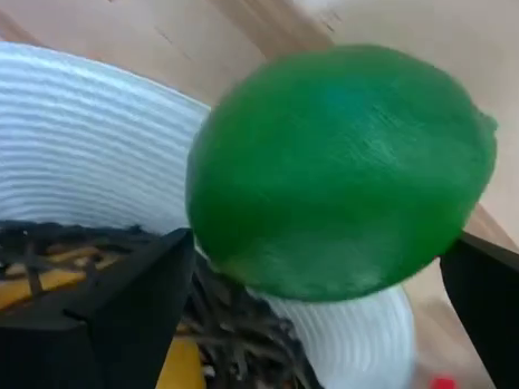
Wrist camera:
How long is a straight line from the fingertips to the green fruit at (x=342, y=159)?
About 3.8 cm
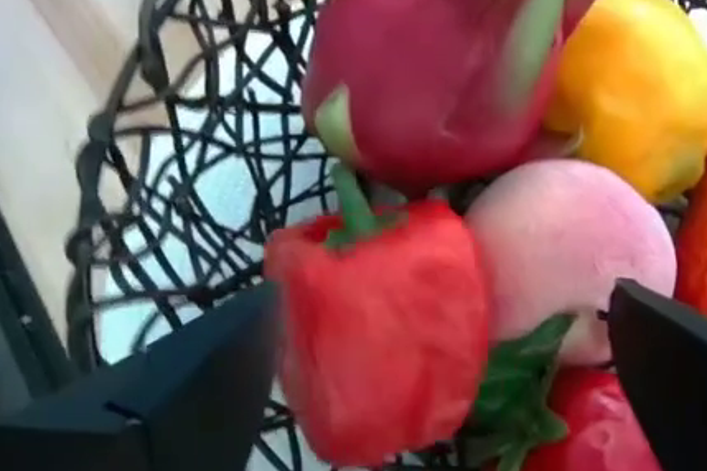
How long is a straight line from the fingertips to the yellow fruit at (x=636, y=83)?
About 12.9 cm
